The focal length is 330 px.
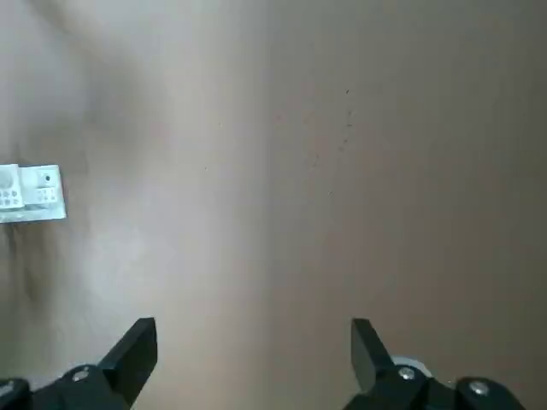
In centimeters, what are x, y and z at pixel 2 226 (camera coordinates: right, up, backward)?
(-52.8, -3.9, -63.6)

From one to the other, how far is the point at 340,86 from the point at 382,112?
0.084m

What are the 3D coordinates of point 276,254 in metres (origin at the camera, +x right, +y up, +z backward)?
(0.003, -0.088, -0.604)

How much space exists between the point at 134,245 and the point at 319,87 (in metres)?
0.443

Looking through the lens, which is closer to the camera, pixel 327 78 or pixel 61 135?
pixel 327 78

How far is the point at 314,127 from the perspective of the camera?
1.885 ft

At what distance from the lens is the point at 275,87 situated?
1.876 feet

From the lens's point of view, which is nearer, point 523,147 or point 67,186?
point 523,147

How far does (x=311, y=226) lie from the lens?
0.594m

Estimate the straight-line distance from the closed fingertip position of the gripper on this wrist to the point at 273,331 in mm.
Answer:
499

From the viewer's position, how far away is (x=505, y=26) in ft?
1.758

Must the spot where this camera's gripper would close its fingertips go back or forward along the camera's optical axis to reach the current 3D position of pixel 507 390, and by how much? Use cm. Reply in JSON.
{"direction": "back", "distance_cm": 6.8}

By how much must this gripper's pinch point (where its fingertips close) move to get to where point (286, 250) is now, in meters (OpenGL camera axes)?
(0.030, -0.026, -0.446)

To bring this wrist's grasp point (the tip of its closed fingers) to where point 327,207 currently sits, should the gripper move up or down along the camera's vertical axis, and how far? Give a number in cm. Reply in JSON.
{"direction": "up", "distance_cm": 5.3}

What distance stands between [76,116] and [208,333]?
47.3cm

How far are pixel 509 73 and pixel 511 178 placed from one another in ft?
0.567

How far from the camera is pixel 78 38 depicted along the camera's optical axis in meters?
0.587

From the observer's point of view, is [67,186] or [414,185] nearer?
[414,185]

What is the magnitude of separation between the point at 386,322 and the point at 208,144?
0.456 meters

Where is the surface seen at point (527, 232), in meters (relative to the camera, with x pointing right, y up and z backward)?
(0.439, -0.046, -0.569)

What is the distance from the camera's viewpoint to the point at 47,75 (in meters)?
0.597

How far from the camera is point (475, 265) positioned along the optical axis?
0.582 meters

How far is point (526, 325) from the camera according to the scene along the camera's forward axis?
586mm

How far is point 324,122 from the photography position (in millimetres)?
572

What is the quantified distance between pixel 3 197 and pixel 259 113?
1.577ft
